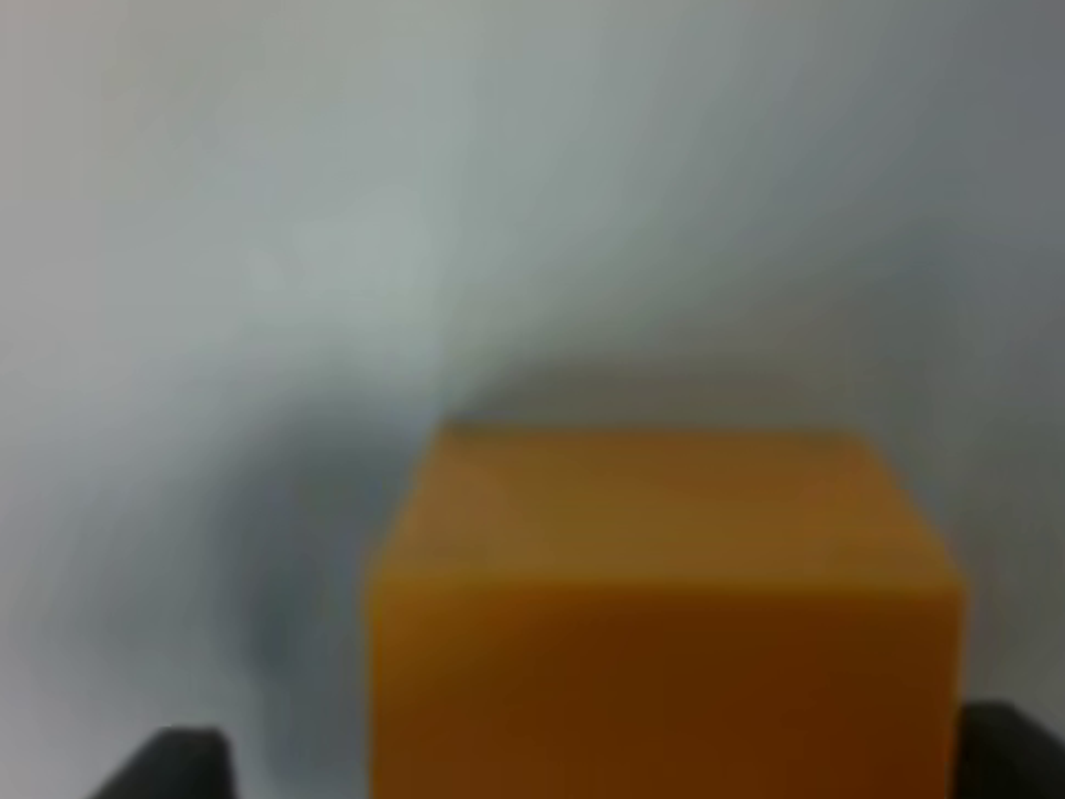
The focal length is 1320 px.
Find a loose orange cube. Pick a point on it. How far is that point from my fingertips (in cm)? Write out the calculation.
Where the fingertips would meet: pixel (569, 793), depth ≈ 12.0 cm
Loose orange cube: pixel (664, 664), depth ≈ 9.5 cm
Ahead = object depth - fingertip depth = 9.5 - 12.0 = -2.5 cm
Right of the fingertips ≈ 0.6 cm
Down from the fingertips ≈ -1.6 cm
Distance = √(ahead² + right² + down²) = √((-2.5)² + 0.6² + (-1.6)²) = 3.0 cm
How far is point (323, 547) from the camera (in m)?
0.138
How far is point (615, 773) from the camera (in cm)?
9.7
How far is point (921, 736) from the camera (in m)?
0.096
